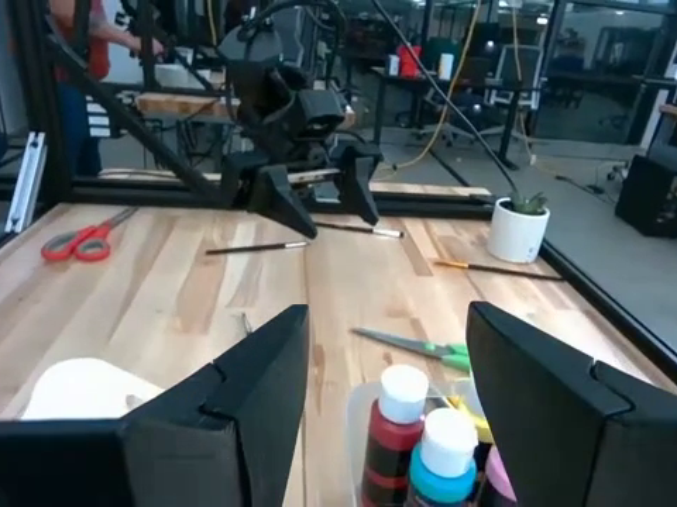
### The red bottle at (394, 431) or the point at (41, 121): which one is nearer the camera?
the red bottle at (394, 431)

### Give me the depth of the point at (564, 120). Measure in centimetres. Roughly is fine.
494cm

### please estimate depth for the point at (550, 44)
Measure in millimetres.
4455mm

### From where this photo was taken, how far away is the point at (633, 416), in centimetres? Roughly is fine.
6cm

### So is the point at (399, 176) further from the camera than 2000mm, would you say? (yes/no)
yes

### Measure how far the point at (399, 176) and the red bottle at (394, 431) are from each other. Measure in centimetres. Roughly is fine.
361cm

